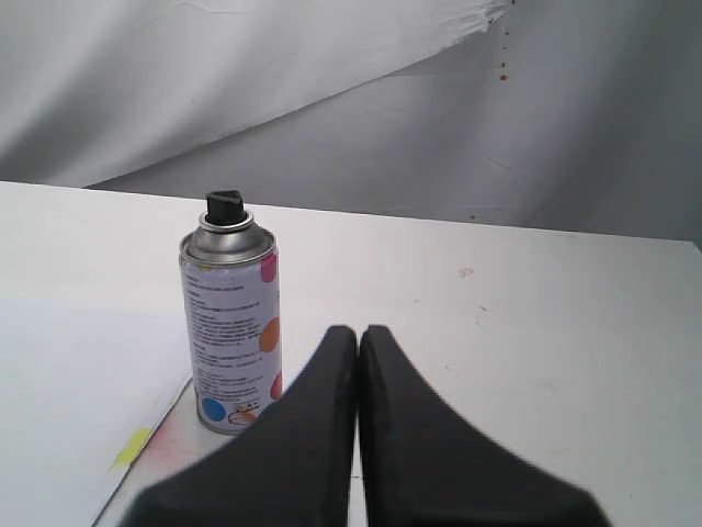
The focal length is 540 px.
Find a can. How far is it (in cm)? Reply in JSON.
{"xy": [230, 320], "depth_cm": 33.3}
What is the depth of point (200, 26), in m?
0.884
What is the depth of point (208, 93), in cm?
92.1
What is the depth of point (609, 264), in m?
0.607
